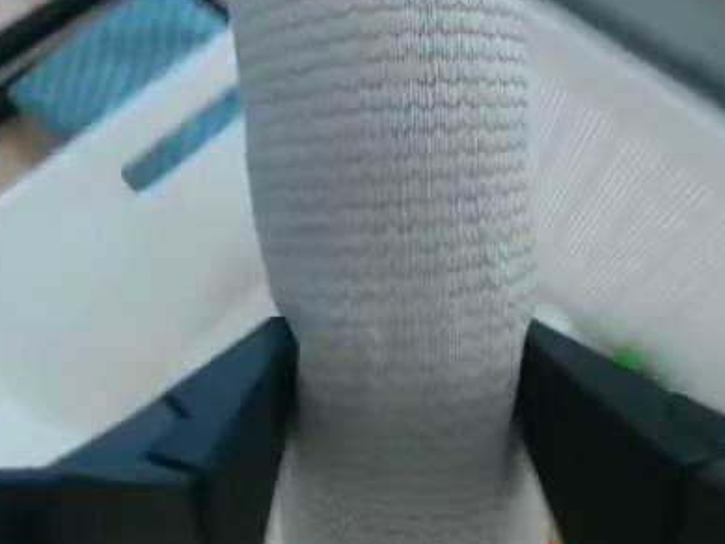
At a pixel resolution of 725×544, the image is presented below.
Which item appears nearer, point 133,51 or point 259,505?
point 259,505

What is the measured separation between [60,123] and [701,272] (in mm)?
462

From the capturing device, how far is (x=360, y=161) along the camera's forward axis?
0.283ft

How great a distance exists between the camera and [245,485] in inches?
2.94

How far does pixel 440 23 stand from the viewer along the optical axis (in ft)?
0.274

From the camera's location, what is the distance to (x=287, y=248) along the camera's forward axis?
95mm

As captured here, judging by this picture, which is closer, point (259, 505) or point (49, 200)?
point (259, 505)

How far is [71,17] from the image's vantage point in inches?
22.65

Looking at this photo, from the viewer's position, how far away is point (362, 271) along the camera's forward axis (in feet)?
0.292

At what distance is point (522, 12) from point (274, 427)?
0.075 meters

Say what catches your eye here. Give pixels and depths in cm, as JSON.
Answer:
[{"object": "beige bandage roll", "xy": [388, 177], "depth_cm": 8.6}]

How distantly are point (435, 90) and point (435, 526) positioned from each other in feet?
0.219

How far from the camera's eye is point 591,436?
77mm

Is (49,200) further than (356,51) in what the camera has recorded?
Yes

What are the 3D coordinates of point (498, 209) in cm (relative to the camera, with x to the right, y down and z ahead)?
(2.1, -0.9, 9.1)

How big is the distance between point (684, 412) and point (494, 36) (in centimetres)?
5.7

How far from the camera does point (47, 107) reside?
0.482 meters

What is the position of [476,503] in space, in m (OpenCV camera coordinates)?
(0.018, 0.037, 0.097)
